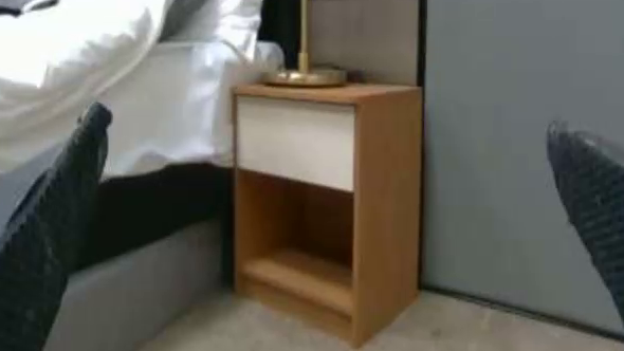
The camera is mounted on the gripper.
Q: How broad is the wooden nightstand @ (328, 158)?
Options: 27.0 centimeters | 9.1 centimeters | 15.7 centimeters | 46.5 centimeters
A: 46.5 centimeters
